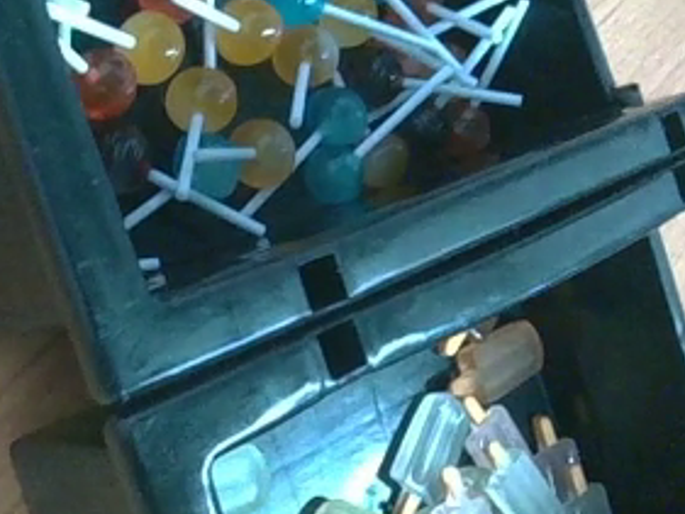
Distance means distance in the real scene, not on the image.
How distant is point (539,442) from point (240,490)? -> Close to 96 millimeters.
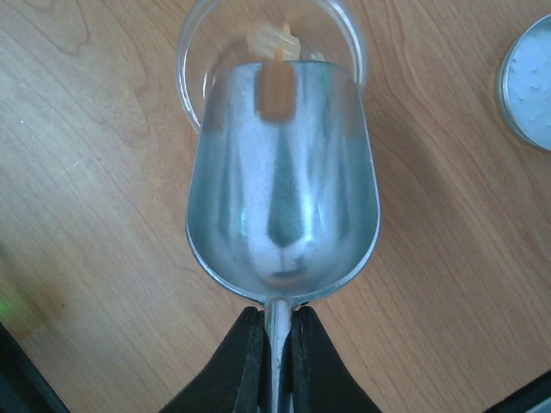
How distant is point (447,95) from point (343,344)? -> Close to 175 millimeters.
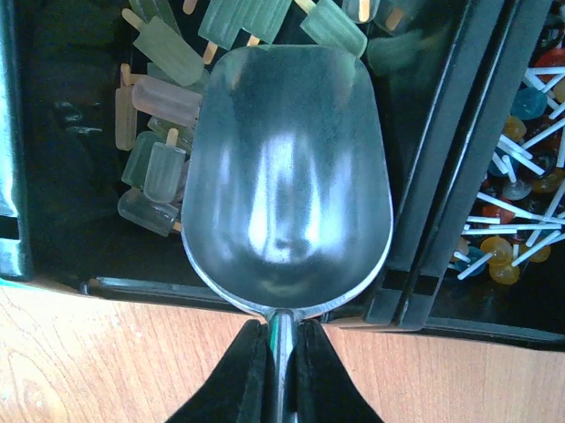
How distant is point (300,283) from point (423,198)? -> Close to 43 millimeters.
